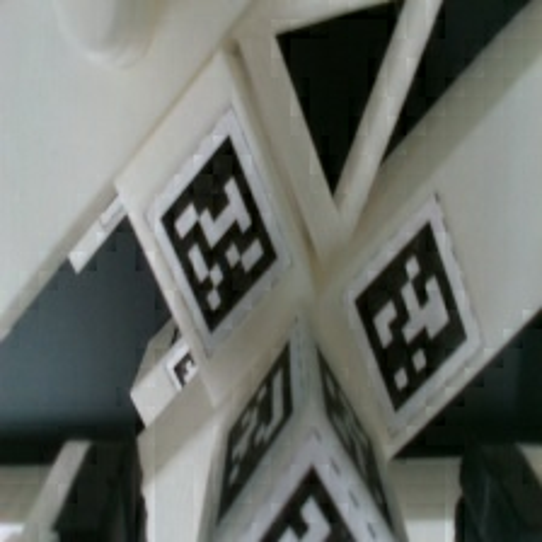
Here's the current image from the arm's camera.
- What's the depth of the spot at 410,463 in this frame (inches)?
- 8.2 inches
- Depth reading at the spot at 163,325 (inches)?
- 7.8 inches
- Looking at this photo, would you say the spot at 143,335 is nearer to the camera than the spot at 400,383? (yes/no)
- no
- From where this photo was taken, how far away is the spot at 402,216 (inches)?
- 3.5 inches
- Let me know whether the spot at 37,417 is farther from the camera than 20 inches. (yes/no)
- no
